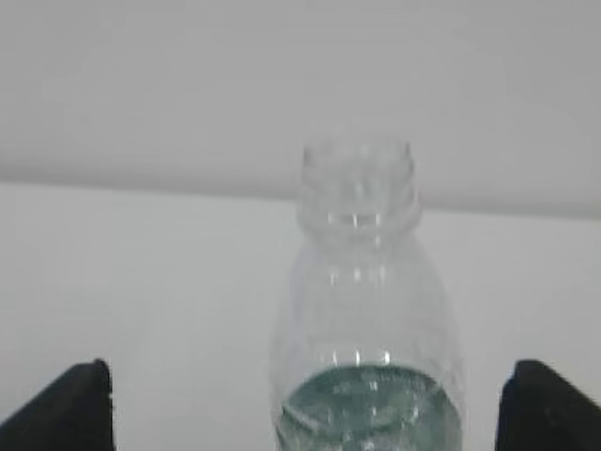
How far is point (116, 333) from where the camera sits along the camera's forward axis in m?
0.427

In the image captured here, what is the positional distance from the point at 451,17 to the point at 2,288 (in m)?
0.334

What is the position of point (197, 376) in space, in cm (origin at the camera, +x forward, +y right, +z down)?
(38.8, -5.5, 8.0)

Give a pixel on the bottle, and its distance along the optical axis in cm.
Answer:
(367, 427), 20.5 cm

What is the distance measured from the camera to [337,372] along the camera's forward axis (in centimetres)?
20.5

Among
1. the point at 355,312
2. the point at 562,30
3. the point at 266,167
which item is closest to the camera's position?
the point at 355,312

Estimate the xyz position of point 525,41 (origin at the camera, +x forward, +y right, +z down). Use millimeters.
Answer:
(459, 140, -115)

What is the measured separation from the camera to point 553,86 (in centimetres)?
46.9

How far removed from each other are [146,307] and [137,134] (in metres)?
0.173

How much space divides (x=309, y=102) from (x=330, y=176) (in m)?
0.335

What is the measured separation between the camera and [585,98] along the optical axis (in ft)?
1.537

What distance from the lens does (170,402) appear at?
0.374 meters

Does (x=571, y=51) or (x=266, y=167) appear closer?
(x=571, y=51)

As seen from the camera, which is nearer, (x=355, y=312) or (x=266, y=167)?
(x=355, y=312)

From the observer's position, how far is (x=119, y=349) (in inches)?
16.26

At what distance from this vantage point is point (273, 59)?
0.507 metres

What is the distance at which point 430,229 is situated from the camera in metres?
0.503

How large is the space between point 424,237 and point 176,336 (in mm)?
182
